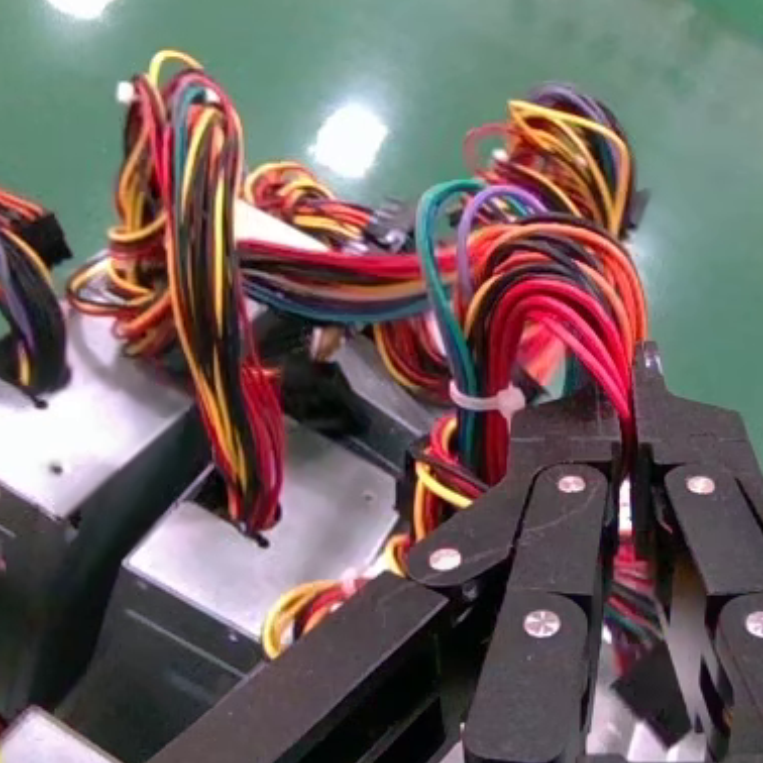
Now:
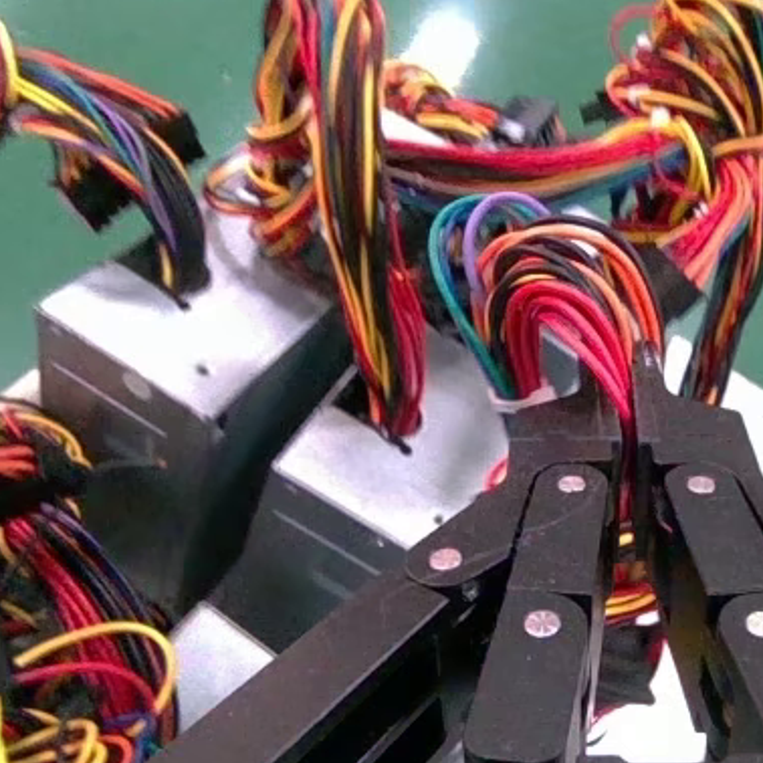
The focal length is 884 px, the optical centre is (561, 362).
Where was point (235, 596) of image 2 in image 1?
[85, 700]
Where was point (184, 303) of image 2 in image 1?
[41, 402]
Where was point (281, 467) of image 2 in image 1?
[132, 564]
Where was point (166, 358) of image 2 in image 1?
[18, 457]
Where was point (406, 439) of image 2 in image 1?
[264, 532]
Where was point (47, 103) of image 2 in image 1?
out of view
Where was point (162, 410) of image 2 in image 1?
[11, 510]
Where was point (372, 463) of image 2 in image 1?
[228, 557]
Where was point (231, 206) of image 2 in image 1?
[93, 307]
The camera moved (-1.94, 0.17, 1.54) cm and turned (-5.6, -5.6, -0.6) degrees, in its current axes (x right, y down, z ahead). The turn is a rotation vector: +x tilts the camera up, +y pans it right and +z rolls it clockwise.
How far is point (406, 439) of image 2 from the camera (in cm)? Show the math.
Same point in image 1: (264, 532)
Lens distortion: small
Corrected for the turn = (264, 532) rotated by (5.6, 5.6, 0.6) degrees = (359, 438)
Shift in x = 359 - 406 = -47 px
Pixels from centre = 359 - 561 = -202 px
Depth = (focal length * move right - pixels from centre * move ahead) / shift = (884 * (-1.94) - (-202) * 1.54) / (-47) = (-1714.96 - (-311.08)) / (-47) = -1403.88 / (-47) = 29.9 cm
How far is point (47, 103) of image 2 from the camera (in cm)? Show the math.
Same point in image 1: out of view, so can't triangulate
Depth by eye: about 26.6 cm
